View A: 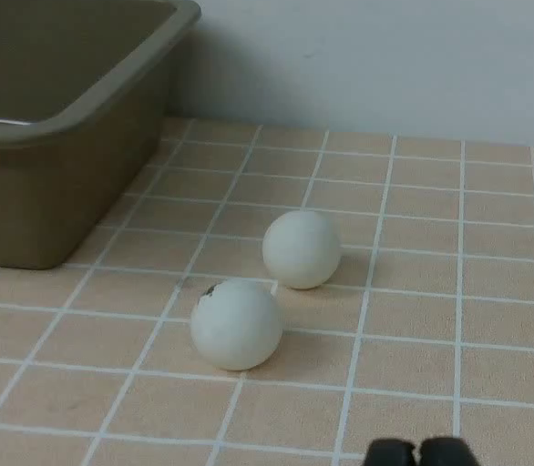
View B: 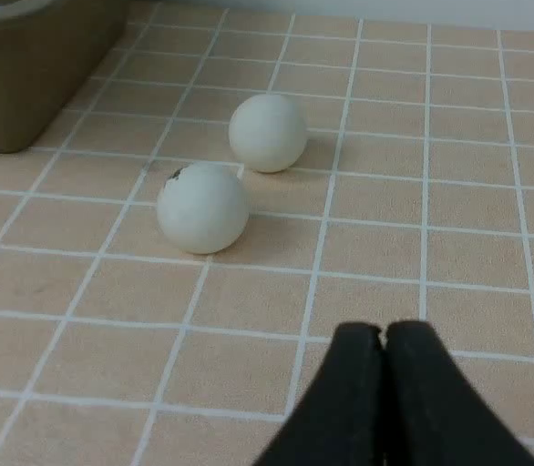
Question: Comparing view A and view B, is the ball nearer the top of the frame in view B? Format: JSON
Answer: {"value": "yes"}

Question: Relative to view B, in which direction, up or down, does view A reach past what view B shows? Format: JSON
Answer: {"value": "up"}

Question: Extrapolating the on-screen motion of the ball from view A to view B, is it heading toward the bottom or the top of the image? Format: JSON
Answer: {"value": "the top"}

